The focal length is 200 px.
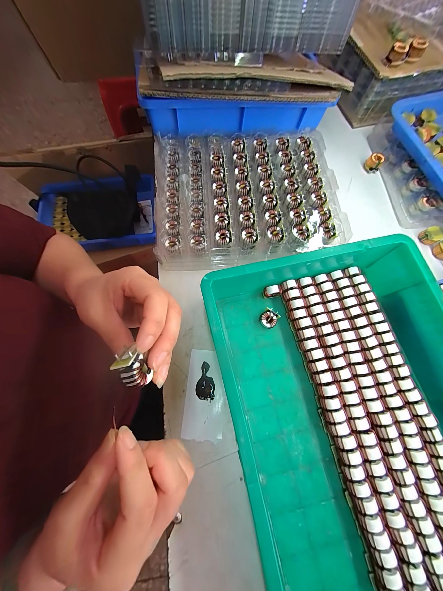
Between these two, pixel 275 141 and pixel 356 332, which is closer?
pixel 356 332

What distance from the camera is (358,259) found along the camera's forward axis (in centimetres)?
29.4

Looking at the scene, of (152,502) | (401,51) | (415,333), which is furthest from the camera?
(401,51)

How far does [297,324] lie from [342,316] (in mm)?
68

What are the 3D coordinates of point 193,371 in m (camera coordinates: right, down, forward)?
(-0.041, 0.112, 0.288)

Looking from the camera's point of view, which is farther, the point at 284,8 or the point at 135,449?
the point at 284,8

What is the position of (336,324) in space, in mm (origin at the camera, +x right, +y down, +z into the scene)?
(167, 42, 283)

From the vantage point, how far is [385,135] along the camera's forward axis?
16.49 inches

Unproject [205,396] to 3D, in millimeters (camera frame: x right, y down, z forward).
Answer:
(-23, 143, 277)

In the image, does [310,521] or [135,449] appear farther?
[310,521]

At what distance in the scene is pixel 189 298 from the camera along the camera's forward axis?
1.046ft

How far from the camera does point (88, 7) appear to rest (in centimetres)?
36.1

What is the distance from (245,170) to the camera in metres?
0.34

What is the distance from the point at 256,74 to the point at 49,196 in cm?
71.7

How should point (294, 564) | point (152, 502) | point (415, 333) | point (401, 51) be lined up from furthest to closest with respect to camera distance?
point (401, 51) → point (415, 333) → point (294, 564) → point (152, 502)

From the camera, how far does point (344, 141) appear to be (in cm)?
44.0

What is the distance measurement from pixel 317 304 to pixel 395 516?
24.8 cm

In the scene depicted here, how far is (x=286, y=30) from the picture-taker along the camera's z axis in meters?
0.30

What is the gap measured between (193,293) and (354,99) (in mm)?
612

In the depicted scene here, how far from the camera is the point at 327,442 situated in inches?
10.24

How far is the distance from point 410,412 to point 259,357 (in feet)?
0.65

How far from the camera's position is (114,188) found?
603 millimetres

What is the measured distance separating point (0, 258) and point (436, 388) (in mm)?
534
